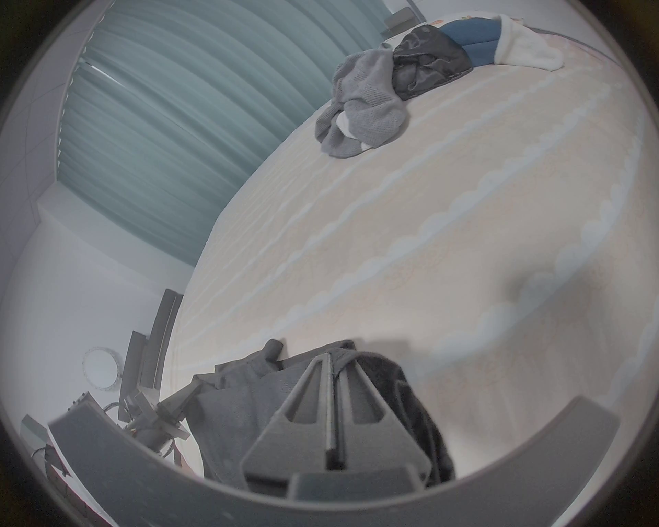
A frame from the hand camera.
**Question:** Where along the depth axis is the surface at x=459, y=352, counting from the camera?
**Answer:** roughly 7.5 centimeters

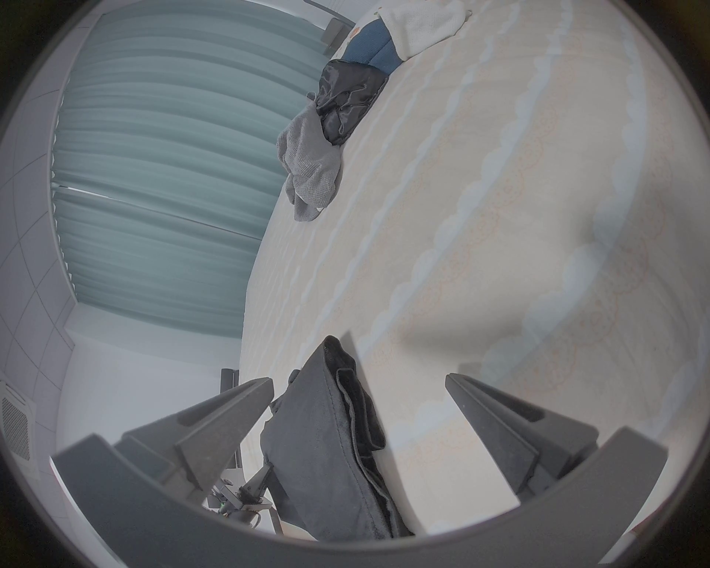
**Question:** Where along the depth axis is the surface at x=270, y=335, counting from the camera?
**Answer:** roughly 45.3 centimeters

